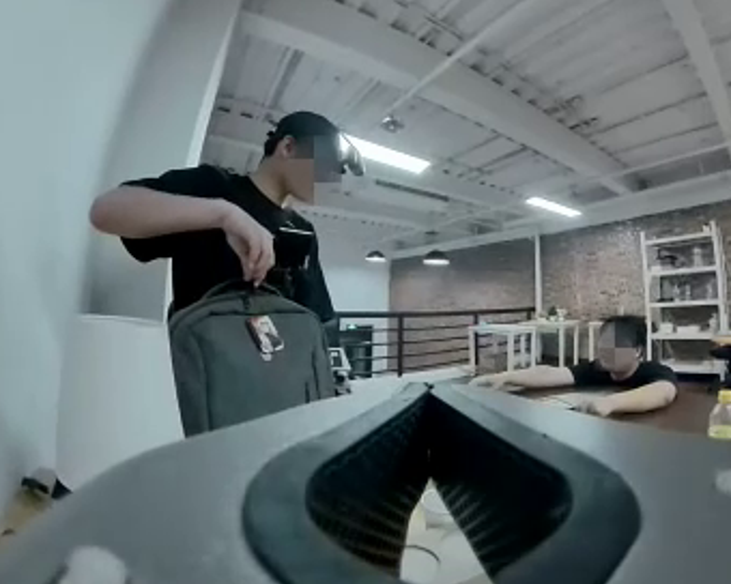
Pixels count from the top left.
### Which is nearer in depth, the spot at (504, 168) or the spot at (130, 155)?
the spot at (130, 155)

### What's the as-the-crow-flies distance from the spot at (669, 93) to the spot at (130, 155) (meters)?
3.9 m

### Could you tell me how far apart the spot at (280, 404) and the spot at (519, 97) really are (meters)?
3.0 m

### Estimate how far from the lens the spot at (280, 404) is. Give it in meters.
0.6 m

